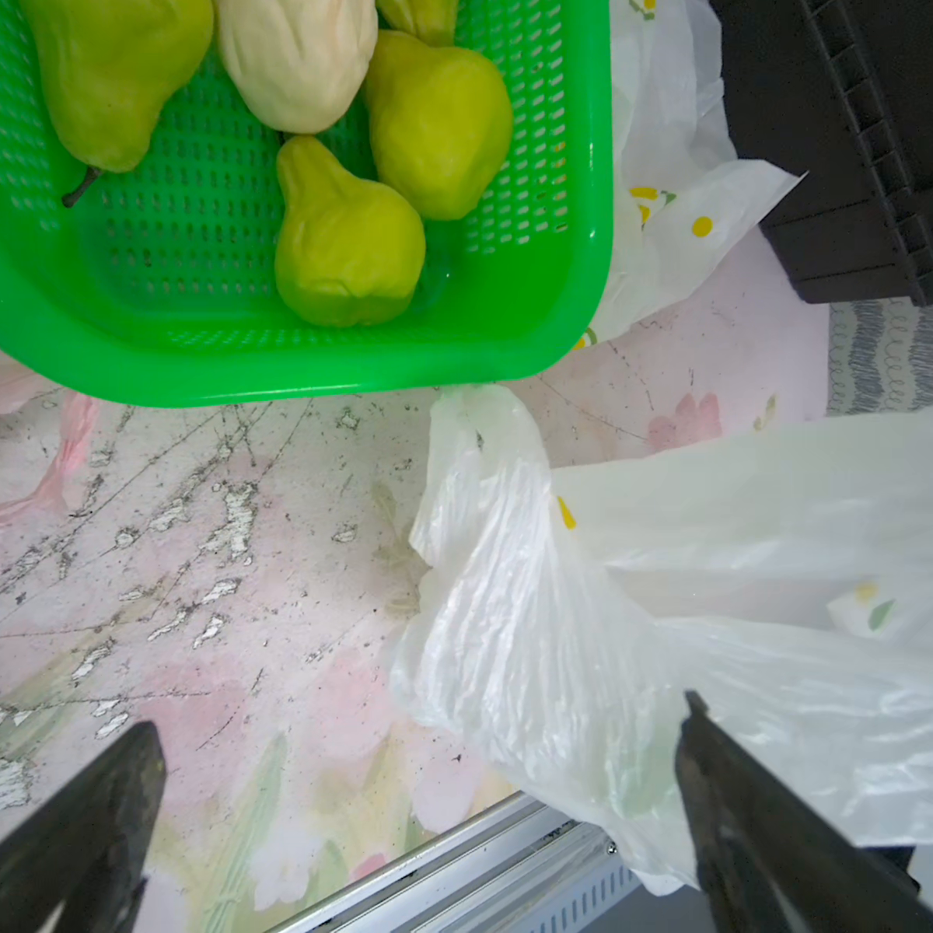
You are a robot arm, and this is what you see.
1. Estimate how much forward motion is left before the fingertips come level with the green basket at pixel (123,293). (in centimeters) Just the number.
18.4
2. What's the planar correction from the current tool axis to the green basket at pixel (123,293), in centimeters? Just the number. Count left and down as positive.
+13.7, -4.1
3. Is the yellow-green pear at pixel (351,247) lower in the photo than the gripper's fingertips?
no
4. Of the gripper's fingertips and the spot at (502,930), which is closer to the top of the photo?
the gripper's fingertips
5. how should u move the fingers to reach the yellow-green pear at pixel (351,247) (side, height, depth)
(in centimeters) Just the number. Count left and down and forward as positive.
+3.0, -6.0, +17.7
